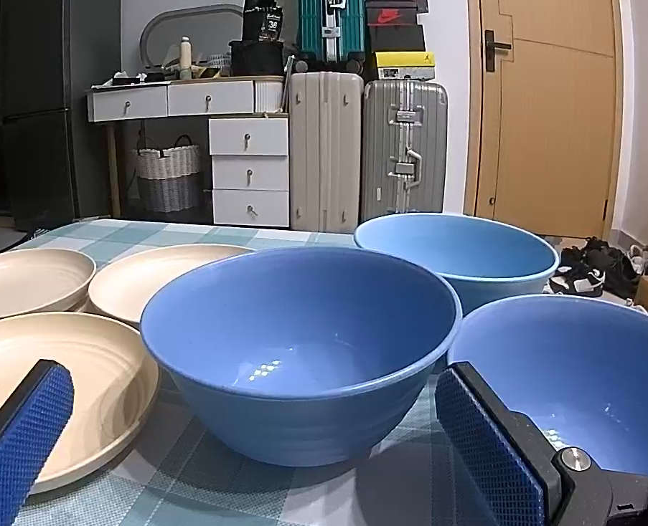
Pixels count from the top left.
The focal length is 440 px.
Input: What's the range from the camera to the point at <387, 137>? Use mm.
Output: Around 2185 millimeters.
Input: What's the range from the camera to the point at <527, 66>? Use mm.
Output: Around 2656 millimeters.
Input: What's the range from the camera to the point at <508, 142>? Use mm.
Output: Around 2883 millimeters.
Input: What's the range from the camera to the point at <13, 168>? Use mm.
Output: Around 2417 millimeters.
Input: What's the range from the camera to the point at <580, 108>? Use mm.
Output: Around 2723 millimeters.
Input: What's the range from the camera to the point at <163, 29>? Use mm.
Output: Around 2507 millimeters.
